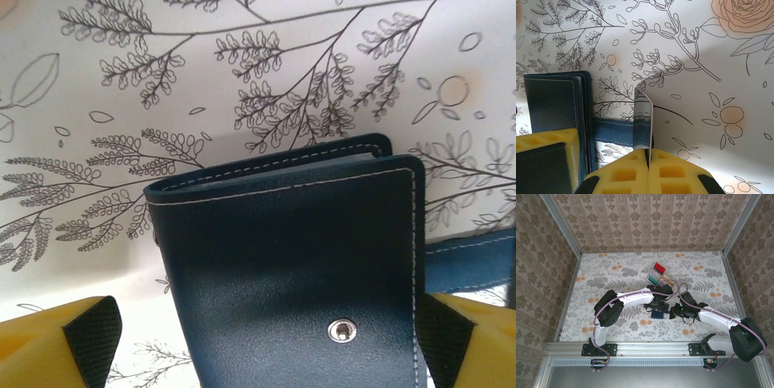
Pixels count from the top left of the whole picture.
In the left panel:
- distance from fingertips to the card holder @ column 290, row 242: 2.3 cm.
